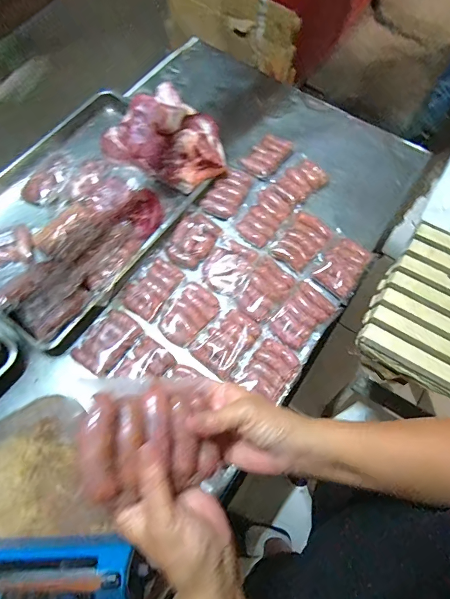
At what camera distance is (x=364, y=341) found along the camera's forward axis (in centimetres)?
67.9

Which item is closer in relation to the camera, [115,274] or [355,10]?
[115,274]

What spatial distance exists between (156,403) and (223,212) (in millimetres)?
573

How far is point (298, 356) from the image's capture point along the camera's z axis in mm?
713

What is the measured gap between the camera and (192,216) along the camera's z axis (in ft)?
2.680

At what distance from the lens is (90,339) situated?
2.336 ft

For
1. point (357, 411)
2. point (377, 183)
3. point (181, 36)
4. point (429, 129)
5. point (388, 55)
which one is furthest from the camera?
point (388, 55)

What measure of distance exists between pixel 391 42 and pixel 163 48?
1200mm

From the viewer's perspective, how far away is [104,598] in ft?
1.434

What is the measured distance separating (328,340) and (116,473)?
1.075 metres

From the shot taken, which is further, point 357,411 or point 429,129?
point 429,129

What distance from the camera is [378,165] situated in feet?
2.965

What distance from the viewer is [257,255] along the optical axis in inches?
30.54

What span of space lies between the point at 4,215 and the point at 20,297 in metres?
0.248

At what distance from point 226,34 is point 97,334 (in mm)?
1566

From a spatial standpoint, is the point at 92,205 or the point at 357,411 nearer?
the point at 92,205

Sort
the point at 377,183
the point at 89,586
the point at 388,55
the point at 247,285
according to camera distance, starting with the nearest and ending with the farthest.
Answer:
the point at 89,586, the point at 247,285, the point at 377,183, the point at 388,55

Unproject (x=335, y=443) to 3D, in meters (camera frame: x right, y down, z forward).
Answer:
(0.105, 0.137, 0.346)

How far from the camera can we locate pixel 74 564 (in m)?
0.447

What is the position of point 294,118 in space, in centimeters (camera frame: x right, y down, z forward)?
(18.5, -48.3, 96.8)

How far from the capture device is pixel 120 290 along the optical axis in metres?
0.748

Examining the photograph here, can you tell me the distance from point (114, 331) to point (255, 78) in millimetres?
778

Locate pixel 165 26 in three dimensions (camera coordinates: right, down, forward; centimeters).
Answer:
(-28.6, -130.6, 173.9)
